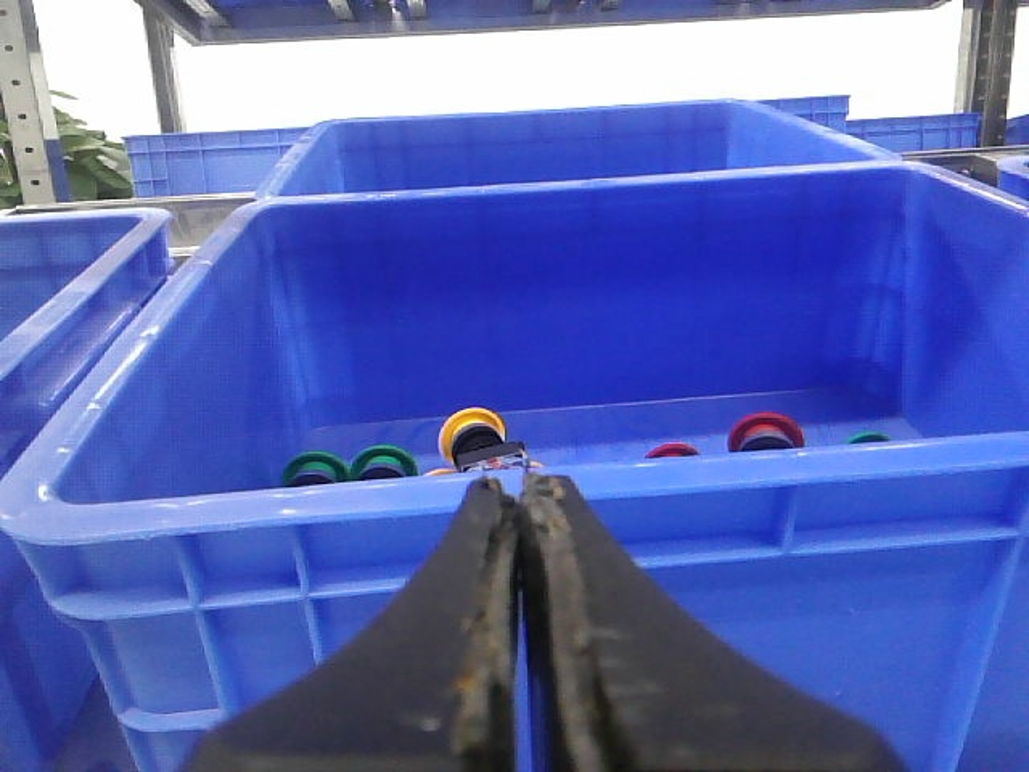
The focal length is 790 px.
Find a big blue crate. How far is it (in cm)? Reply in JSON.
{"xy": [438, 151], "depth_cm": 81.0}
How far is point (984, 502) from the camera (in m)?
0.223
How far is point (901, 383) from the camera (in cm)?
52.6
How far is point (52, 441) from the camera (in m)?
0.238
